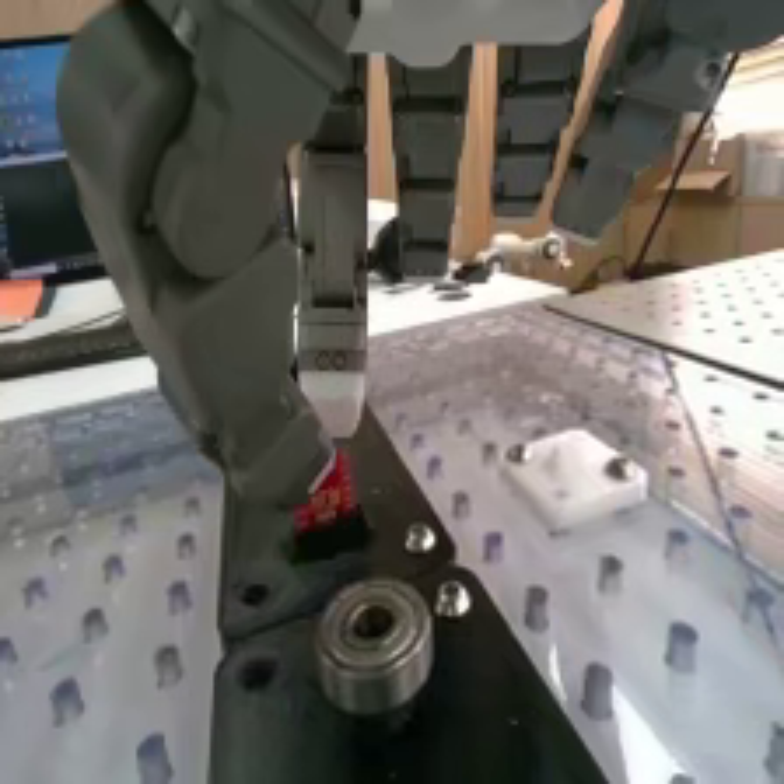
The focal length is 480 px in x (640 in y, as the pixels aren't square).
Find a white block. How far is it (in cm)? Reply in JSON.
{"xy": [582, 477], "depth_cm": 16.6}
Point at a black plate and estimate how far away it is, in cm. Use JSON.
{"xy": [463, 701], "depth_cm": 9.8}
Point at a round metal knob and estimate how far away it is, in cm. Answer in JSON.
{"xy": [376, 645], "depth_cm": 9.2}
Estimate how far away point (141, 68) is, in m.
0.062
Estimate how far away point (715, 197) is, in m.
2.492
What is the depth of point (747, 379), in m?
0.237
